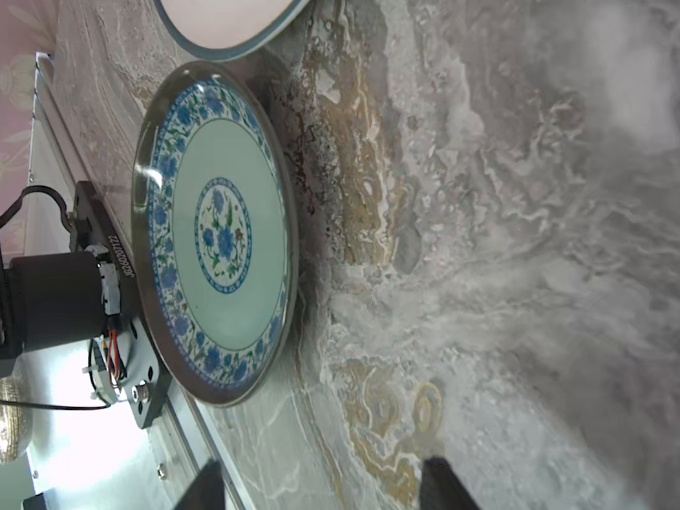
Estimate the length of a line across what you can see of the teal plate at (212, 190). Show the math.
True span ≈ 14.5 cm
Edge pixels: (214, 65), (214, 403)
Span in pixels = 403 - 65 = 338 px
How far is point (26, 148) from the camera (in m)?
0.548
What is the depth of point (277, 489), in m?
0.205
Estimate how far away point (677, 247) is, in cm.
9.2
